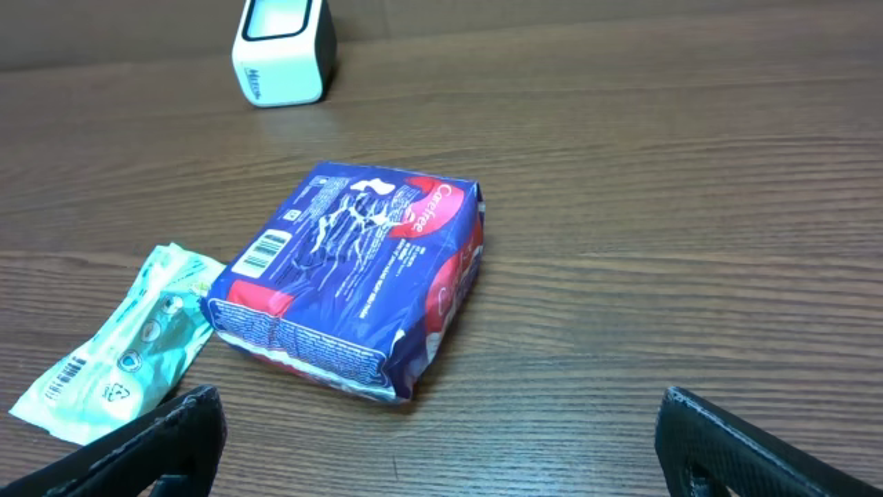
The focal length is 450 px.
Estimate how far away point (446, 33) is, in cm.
56.3
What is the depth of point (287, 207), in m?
0.27
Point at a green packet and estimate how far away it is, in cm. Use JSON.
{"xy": [115, 377], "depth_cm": 23.5}
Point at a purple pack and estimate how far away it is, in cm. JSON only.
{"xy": [333, 301], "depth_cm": 21.5}
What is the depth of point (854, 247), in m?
0.26
